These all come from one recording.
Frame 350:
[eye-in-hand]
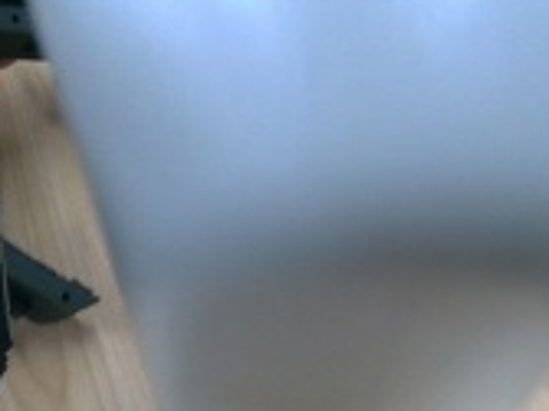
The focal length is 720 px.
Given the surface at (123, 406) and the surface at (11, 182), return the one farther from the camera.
The surface at (11, 182).
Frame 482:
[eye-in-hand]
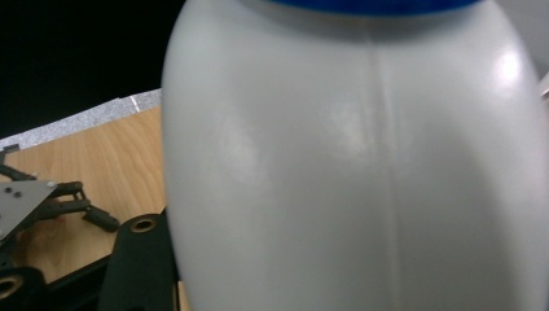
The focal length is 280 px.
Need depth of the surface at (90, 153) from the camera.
0.425m.
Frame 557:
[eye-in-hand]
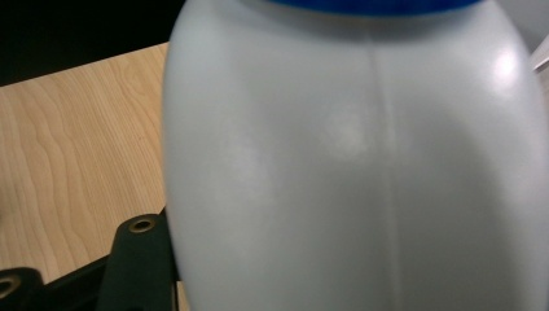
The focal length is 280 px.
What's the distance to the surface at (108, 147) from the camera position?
0.313m.
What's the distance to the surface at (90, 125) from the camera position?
0.332m.
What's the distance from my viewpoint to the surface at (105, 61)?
0.411m.
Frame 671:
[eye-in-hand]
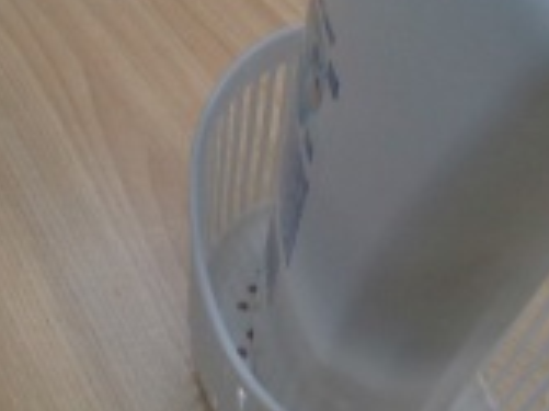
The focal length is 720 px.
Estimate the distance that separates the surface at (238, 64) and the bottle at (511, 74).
0.127m.
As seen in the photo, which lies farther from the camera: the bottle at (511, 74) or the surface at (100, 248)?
The surface at (100, 248).
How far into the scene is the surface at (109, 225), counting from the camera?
0.281m.
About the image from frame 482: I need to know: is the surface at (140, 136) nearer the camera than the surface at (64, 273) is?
Nope.
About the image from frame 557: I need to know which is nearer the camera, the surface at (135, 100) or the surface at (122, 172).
The surface at (122, 172).
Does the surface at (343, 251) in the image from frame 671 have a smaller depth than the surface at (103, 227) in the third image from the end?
Yep.
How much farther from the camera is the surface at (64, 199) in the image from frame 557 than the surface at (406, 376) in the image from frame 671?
0.110m.
